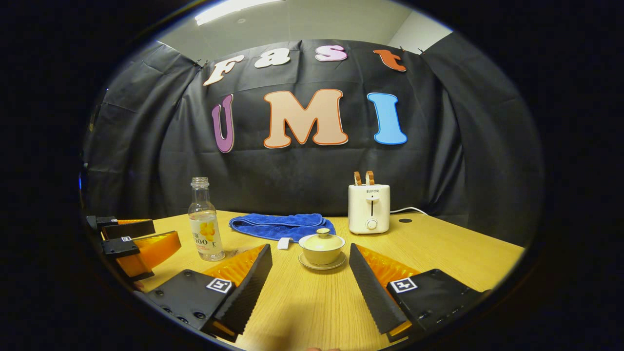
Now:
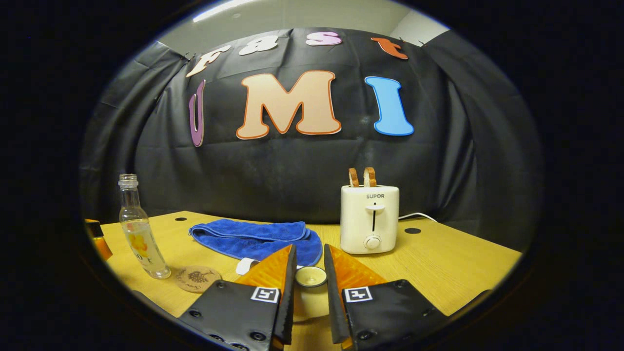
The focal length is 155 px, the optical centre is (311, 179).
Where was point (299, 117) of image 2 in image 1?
[315, 130]
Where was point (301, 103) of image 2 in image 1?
[316, 119]
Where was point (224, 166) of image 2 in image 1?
[251, 170]
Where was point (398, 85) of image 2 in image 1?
[395, 99]
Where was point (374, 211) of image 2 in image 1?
[372, 201]
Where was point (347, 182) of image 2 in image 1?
[353, 182]
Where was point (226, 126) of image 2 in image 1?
[252, 136]
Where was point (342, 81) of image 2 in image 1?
[348, 98]
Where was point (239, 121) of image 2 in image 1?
[264, 132]
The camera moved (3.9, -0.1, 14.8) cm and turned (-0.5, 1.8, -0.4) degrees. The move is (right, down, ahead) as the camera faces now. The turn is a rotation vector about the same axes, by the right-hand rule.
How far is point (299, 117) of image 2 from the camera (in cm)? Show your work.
In image 1: (315, 130)
Lens distortion: too large to triangulate
Estimated depth ~ 52.2 cm
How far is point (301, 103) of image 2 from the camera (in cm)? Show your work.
In image 1: (316, 119)
Lens distortion: too large to triangulate
Estimated depth ~ 51.5 cm
